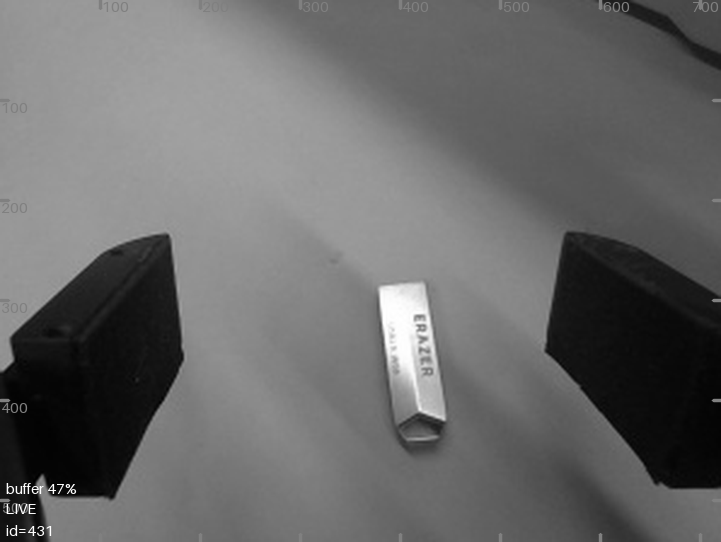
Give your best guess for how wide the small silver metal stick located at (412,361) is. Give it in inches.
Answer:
Approx. 0.4 in
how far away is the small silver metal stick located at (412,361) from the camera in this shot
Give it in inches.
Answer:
Approx. 4.8 in
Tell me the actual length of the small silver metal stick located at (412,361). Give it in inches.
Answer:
Approx. 1.5 in
